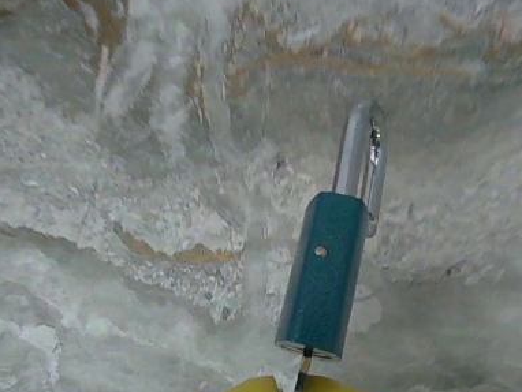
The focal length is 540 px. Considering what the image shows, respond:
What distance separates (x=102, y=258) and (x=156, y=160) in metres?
0.032

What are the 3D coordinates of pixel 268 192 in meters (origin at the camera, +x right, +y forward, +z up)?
(0.002, 0.143, 0.001)

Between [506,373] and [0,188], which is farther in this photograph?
[0,188]

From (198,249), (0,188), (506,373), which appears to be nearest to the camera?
(506,373)

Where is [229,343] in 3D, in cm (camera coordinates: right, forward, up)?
(-0.8, 13.9, -3.9)

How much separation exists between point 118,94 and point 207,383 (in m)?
0.088

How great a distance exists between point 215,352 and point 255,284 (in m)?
0.021

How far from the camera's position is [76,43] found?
0.172 metres

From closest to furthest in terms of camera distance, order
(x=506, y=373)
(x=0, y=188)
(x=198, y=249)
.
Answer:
(x=506, y=373) → (x=198, y=249) → (x=0, y=188)

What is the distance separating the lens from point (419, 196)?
0.132 m

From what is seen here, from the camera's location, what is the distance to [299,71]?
147 millimetres

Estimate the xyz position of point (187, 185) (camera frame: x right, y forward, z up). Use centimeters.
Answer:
(-2.0, 15.0, 0.3)

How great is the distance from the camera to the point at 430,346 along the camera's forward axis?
0.125 meters

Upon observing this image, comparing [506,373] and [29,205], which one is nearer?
[506,373]

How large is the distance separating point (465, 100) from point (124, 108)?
97 mm

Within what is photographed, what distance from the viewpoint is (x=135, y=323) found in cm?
14.8

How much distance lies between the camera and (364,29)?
14.4 centimetres

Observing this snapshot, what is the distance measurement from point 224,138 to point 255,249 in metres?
0.032

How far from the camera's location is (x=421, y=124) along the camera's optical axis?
0.440ft

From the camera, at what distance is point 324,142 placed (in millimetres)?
141

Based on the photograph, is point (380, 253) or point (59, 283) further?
point (59, 283)

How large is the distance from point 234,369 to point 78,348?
0.047 metres

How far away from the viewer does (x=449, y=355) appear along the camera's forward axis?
123mm
